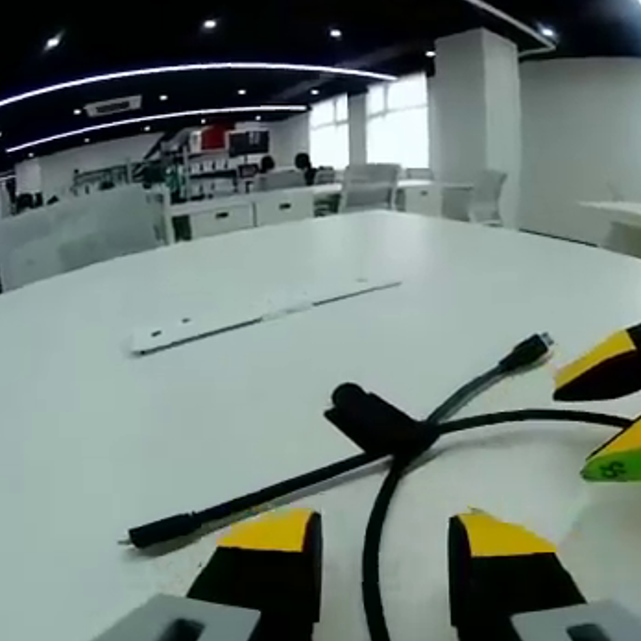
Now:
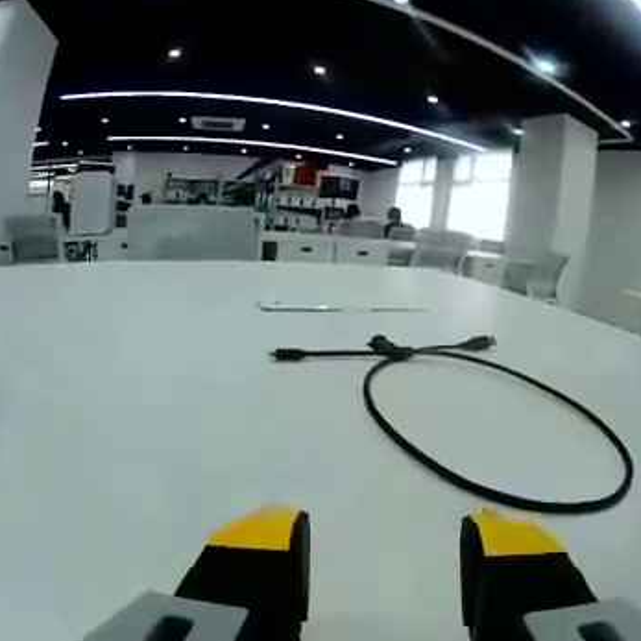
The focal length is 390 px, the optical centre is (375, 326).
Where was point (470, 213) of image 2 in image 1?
[389, 145]
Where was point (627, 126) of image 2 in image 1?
[548, 35]
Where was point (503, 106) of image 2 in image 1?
[412, 29]
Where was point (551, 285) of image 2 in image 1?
[492, 206]
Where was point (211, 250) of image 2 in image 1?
[100, 250]
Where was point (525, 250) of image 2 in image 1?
[457, 173]
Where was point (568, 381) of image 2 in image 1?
out of view
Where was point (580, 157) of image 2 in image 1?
[502, 72]
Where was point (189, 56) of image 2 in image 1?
[68, 41]
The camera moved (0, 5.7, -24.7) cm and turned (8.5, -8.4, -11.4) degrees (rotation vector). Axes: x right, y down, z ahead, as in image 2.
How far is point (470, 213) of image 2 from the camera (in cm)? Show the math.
Match in image 1: (389, 145)
Lens distortion: too large to triangulate
Depth ≈ 600.5 cm
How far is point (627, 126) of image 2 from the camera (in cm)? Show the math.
Match in image 1: (548, 35)
Lens distortion: too large to triangulate
Depth ≈ 350.2 cm
